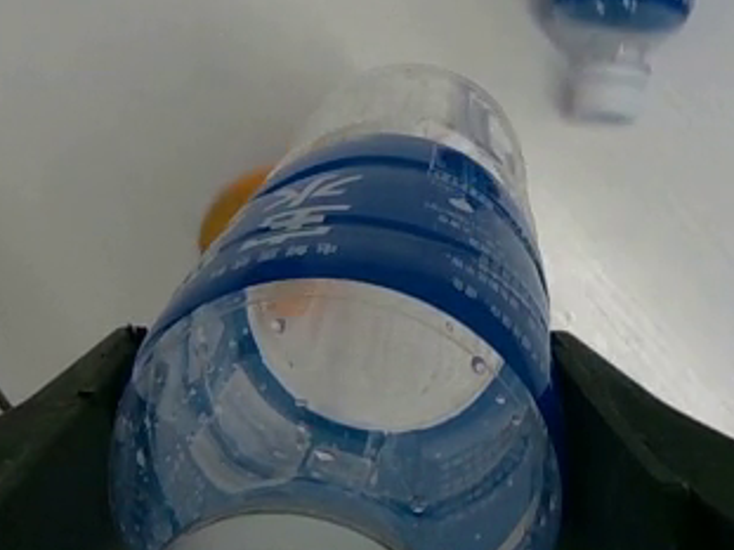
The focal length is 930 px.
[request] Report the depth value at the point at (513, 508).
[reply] It's about 10.9 centimetres away.
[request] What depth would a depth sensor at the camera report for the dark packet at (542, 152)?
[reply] I can't see the dark packet here.
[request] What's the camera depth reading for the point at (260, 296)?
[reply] Its depth is about 11.0 centimetres.
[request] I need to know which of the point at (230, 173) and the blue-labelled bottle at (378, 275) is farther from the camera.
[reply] I'd go with the point at (230, 173).
